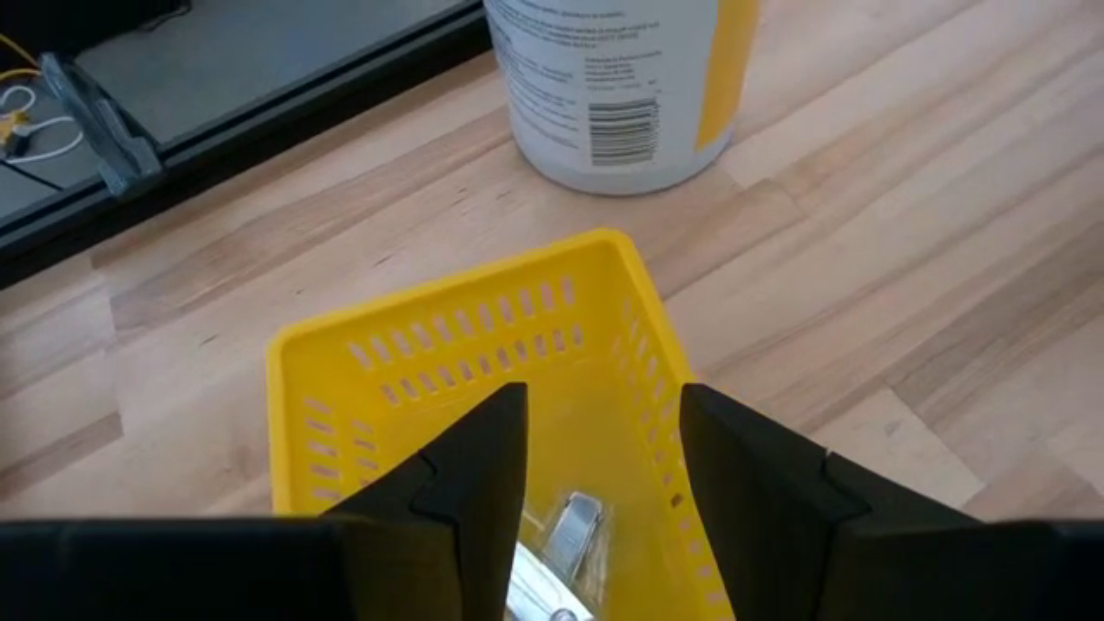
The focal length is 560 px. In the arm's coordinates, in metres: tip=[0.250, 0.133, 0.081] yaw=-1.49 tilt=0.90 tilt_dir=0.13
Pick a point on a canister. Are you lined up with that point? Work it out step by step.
Canister: pixel (621, 87)
Where the gripper would land if lowered vertically: (606, 508)
Error right in the image ~ 0.011 m
Error up in the image ~ 0.126 m
Image right, in the arm's axes = (cos(yaw), sin(yaw)) = (cos(-1.49), sin(-1.49)) = (0.081, -0.997)
Image up, in the arm's axes = (-sin(yaw), cos(yaw)) = (0.997, 0.081)
Move = error right * image right + error up * image up = 0.011 * (0.081, -0.997) + 0.126 * (0.997, 0.081) = (0.127, -0.001) m
Goal = tip + move = (0.250, 0.133) + (0.127, -0.001) = (0.377, 0.132) m
Length of the move = sqrt(0.127**2 + (-0.001)**2) = 0.127 m
Lined up (within 0.02 m)? 0.127 >= 0.02, so no
